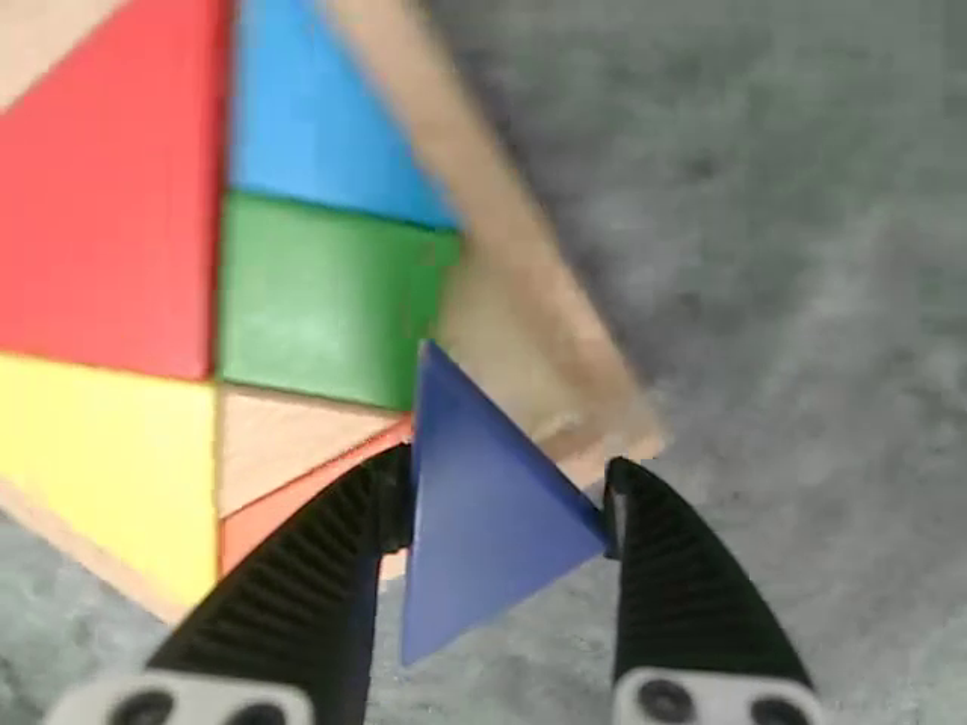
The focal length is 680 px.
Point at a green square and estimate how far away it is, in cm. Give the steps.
Location: (330, 293)
Edges: (219, 284), (433, 321)
Size in the image = √((433 - 219)² + (321 - 284)²) = 217 px
Physical size ≈ 4.0 cm
Depth = focal length · physical size / size in the image = 680 · 4.0 / 217 = 12.5 cm
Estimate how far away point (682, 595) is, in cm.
9.1
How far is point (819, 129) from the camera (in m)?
0.111
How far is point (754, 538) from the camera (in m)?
0.164
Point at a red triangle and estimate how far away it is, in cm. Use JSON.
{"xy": [109, 147], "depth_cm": 11.0}
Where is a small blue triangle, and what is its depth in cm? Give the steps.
Location: (502, 527)
Edges: (415, 502), (596, 513)
Size in the image = √((596 - 415)² + (513 - 502)²) = 181 px
Physical size ≈ 3.1 cm
Depth = focal length · physical size / size in the image = 680 · 3.1 / 181 = 11.6 cm
